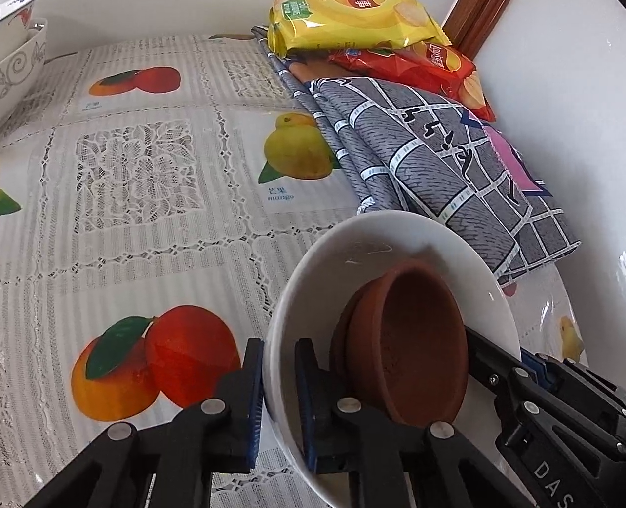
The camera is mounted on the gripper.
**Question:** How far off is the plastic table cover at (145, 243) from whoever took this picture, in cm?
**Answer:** 14.1 cm.

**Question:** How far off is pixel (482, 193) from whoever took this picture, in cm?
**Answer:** 22.7 cm.

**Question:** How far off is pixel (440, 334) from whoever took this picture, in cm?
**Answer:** 12.8 cm.

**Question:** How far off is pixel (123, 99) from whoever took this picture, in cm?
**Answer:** 18.6 cm.

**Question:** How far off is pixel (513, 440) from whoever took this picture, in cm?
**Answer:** 7.6 cm.

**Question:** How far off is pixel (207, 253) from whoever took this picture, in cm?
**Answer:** 15.1 cm.

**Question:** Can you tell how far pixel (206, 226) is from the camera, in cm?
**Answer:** 15.9 cm.

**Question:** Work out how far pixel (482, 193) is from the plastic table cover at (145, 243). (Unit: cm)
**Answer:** 25.2 cm.

